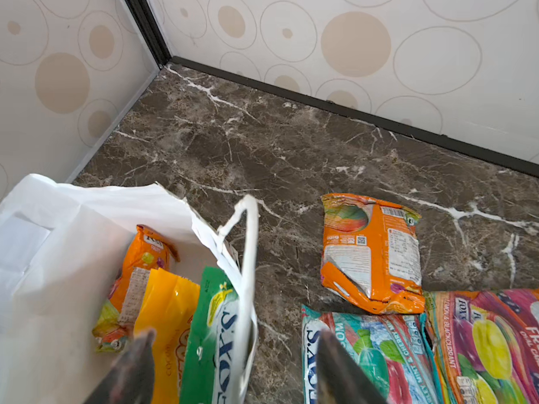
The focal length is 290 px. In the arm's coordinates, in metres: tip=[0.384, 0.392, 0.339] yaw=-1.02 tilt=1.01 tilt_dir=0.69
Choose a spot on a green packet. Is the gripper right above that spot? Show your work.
Green packet: pixel (207, 392)
Spot straight below the gripper: (286, 360)
Error right in the image ≈ -0.050 m
Error up in the image ≈ -0.021 m
Image right, in the arm's axes = (cos(yaw), sin(yaw)) = (cos(-1.02), sin(-1.02)) = (0.523, -0.852)
Image up, in the arm's axes = (-sin(yaw), cos(yaw)) = (0.852, 0.523)
Move = error right × image right + error up × image up = -0.050 × (0.523, -0.852) + (-0.021) × (0.852, 0.523) = (-0.044, 0.032) m
Goal = tip + move = (0.384, 0.392) + (-0.044, 0.032) = (0.340, 0.424) m
Length of the move = √((-0.044)² + 0.032²) = 0.054 m
Lined up (within 0.02 m)? 0.054 ≥ 0.02, so no
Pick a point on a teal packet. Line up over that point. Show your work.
Teal packet: pixel (380, 340)
Spot straight below the gripper: (286, 360)
Error right in the image ≈ 0.108 m
Error up in the image ≈ 0.018 m
Image right, in the arm's axes = (cos(yaw), sin(yaw)) = (cos(-1.02), sin(-1.02)) = (0.523, -0.852)
Image up, in the arm's axes = (-sin(yaw), cos(yaw)) = (0.852, 0.523)
Move = error right × image right + error up × image up = 0.108 × (0.523, -0.852) + 0.018 × (0.852, 0.523) = (0.072, -0.083) m
Goal = tip + move = (0.384, 0.392) + (0.072, -0.083) = (0.456, 0.309) m
Length of the move = √(0.072² + (-0.083)²) = 0.110 m
Already lined up (within 0.02 m)? 0.110 ≥ 0.02, so no
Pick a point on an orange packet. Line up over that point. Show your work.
Orange packet: pixel (371, 245)
Spot straight below the gripper: (286, 360)
Error right in the image ≈ 0.119 m
Error up in the image ≈ 0.118 m
Image right, in the arm's axes = (cos(yaw), sin(yaw)) = (cos(-1.02), sin(-1.02)) = (0.523, -0.852)
Image up, in the arm's axes = (-sin(yaw), cos(yaw)) = (0.852, 0.523)
Move = error right × image right + error up × image up = 0.119 × (0.523, -0.852) + 0.118 × (0.852, 0.523) = (0.163, -0.040) m
Goal = tip + move = (0.384, 0.392) + (0.163, -0.040) = (0.547, 0.352) m
Length of the move = √(0.163² + (-0.040)²) = 0.168 m
Already lined up (within 0.02 m)? 0.168 ≥ 0.02, so no
